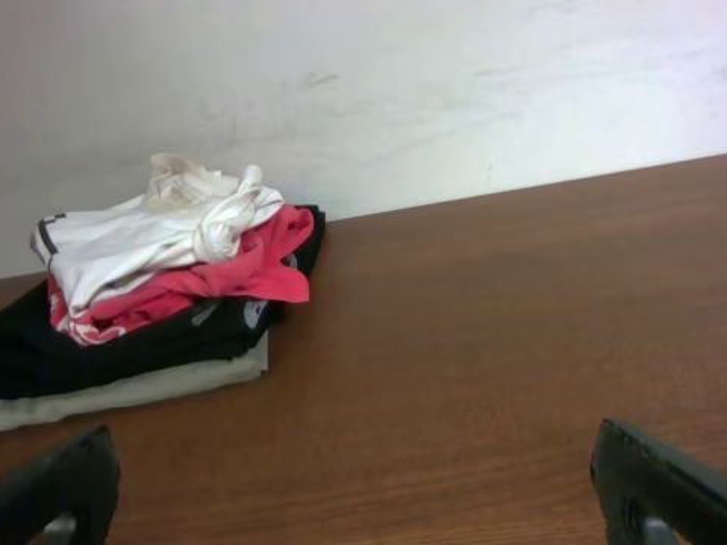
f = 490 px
**How far left or right should I steer the arm to line up with the dark cloth near <18, 361>?
[1] left: 26.5 centimeters
[2] right: 26.5 centimeters**
1

**Along the tool's pointing axis, how far past the tip is the dark cloth near <18, 361>?
[1] 12.9 centimeters
[2] 23.9 centimeters**
2

**How far must I push the gripper forward so the fingertips line up with the fabric near <103, 249>?
[1] 29.2 centimeters
[2] 13.8 centimeters
[3] 6.6 centimeters**
1

**Which way, and how far, should the hand shift sideways to be centered on the fabric near <103, 249>?
[1] left: 20.7 centimeters
[2] right: 20.7 centimeters**
1

